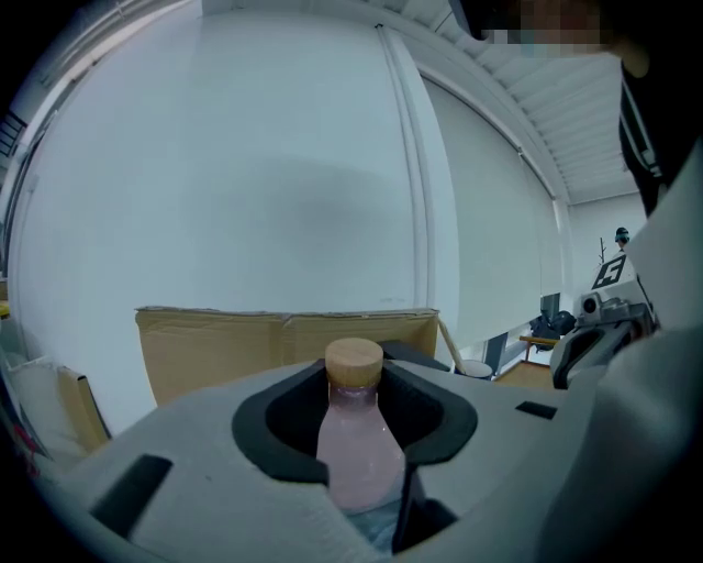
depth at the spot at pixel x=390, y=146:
35.6 centimeters
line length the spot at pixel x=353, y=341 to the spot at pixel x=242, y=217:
29.1 centimeters
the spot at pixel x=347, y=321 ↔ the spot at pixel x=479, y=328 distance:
79.8 centimeters
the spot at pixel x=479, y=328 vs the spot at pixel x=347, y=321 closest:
the spot at pixel x=347, y=321
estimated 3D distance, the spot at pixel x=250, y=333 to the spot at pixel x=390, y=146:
51.9 centimeters
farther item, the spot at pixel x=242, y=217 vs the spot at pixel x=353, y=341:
the spot at pixel x=242, y=217
